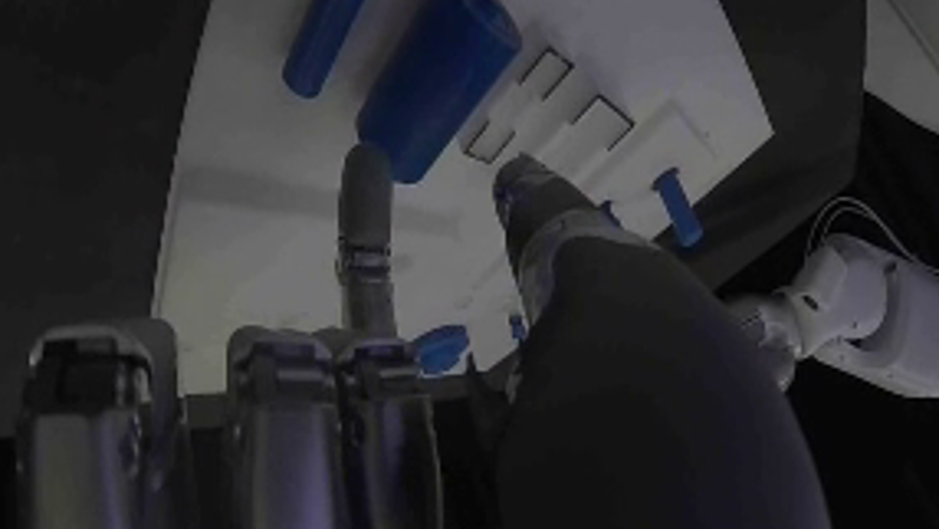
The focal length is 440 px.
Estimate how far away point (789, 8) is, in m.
0.182
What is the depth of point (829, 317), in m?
0.331
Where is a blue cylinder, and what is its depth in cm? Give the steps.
Position in the image: (461, 41)
Opposite edges: (394, 52), (478, 103)
Apparent span = √((478 − 394)² + (103 − 52)²) = 98 px
Physical span ≈ 2.9 cm
Depth = focal length × physical span ÷ apparent span = 440 × 2.9 ÷ 98 = 13.0 cm
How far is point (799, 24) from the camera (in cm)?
19.6
